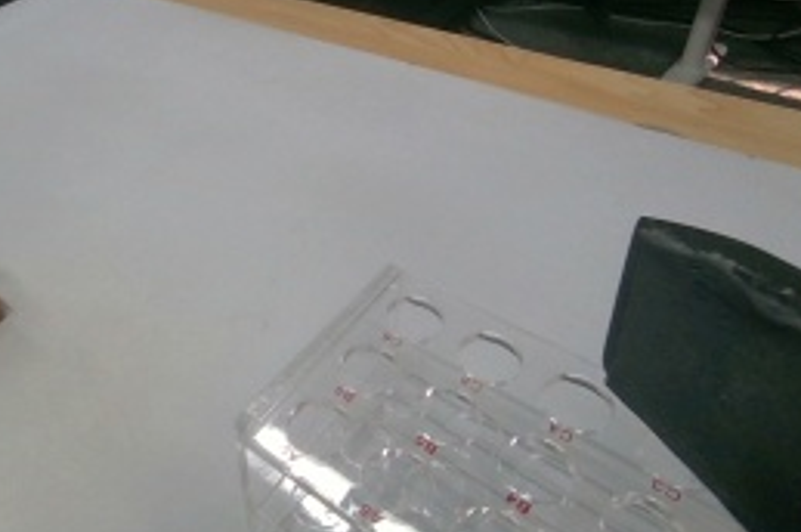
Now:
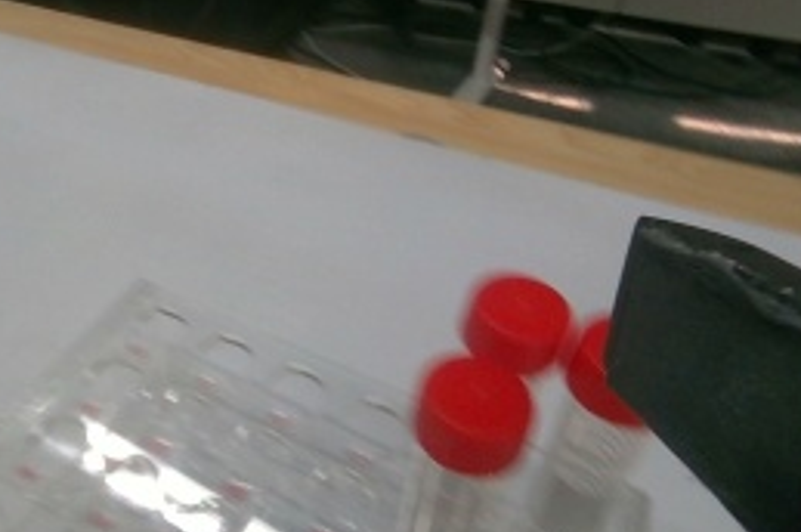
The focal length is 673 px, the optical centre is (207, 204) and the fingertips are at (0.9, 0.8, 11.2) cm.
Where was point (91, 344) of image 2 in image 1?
[341, 329]
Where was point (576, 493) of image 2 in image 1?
out of view
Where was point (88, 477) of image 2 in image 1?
[345, 463]
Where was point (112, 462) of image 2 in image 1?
[369, 450]
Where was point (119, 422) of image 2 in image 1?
[371, 408]
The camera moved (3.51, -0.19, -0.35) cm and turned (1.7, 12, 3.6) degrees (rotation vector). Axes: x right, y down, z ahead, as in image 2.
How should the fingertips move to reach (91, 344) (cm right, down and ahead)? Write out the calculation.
Match in image 1: (341, 329)
Lens distortion: small
Without the rotation = (341, 329) rotated by (-1.7, -12, -3.6) degrees = (207, 343)
Shift in x = 207 − 91 = 116 px
Pixels from centre = 207 − 207 = 0 px
Depth = (focal length × move right − pixels from centre × move ahead) ÷ shift = (673 × 3.51 − 0 × (-0.35)) ÷ 116 = (2362.23 − 0) ÷ 116 = 2362.23 ÷ 116 = 20.4 cm
Right of the camera = (x − centre x) × depth ÷ focal length = (91 − 207) × 20.4 ÷ 673 = -3.5 cm
Down from the camera = (y − centre y) × depth ÷ focal length = (344 − 204) × 20.4 ÷ 673 = 4.2 cm
Offset = (right, down, depth) − fingertips = (-3.5, 4.2, 20.4) − (0.9, 0.8, 11.2) = (-4.4, 3.4, 9.2) cm
Would closing now pinch that exact spot? no
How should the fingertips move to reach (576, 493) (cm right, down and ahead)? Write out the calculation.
Match in image 1: out of view, so can't triangulate
Depth ≈ 14.9 cm
Right of the camera ≈ 8.3 cm
Down from the camera ≈ 6.5 cm
Offset = (right, down, depth) − fingertips = (8.3, 6.5, 14.9) − (0.9, 0.8, 11.2) = (7.4, 5.7, 3.7) cm
Would closing now pinch that exact spot? no
